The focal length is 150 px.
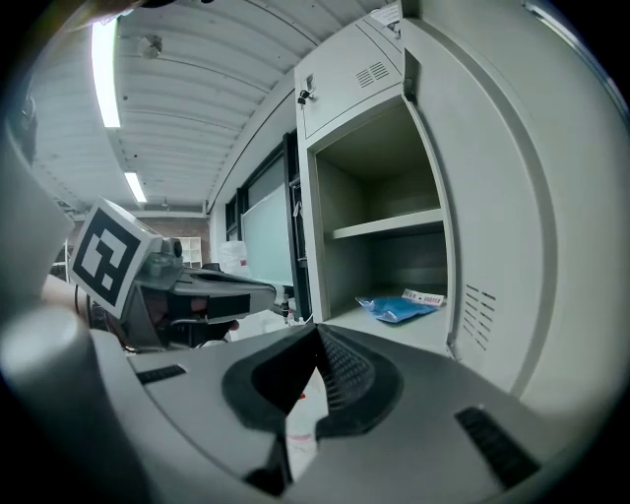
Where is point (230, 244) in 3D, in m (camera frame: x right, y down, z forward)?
(-0.898, -0.070, 1.423)

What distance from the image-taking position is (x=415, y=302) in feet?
1.13

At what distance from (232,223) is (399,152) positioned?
3.69 meters

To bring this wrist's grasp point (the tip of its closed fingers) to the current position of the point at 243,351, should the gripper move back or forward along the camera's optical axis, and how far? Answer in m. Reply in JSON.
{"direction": "back", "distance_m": 0.049}

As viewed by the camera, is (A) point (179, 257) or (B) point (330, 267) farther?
(B) point (330, 267)

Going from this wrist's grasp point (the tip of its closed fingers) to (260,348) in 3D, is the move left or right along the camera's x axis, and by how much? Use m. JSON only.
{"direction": "left", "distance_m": 0.021}

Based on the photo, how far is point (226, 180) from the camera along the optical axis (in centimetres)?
258.2

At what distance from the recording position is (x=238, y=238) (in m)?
2.84

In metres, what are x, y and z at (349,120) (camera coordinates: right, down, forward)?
(0.068, -0.269, 0.244)

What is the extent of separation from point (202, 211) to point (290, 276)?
13.400ft

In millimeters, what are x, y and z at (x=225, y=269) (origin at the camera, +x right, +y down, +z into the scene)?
(-952, 187, 1408)

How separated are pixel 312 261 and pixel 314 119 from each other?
361mm

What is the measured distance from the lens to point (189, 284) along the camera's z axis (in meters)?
0.10

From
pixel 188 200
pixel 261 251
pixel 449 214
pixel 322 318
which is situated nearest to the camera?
pixel 449 214

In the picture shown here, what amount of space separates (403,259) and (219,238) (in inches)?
159.24

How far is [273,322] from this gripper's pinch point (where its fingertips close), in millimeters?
1899

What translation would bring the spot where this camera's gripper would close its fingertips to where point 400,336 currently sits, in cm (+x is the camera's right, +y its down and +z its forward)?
(15.4, 9.8, 11.7)

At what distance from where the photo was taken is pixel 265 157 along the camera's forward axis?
209.2cm

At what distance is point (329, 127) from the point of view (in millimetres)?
279

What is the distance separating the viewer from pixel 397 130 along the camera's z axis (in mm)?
262

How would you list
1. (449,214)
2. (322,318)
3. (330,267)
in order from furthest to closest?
1. (330,267)
2. (322,318)
3. (449,214)

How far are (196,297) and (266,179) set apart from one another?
254.2 centimetres

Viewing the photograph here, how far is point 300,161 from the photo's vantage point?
34.8 centimetres

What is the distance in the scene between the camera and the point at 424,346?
0.588 feet

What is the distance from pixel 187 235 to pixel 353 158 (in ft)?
16.39

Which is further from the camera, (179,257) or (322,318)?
(322,318)

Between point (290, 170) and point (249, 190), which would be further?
point (249, 190)
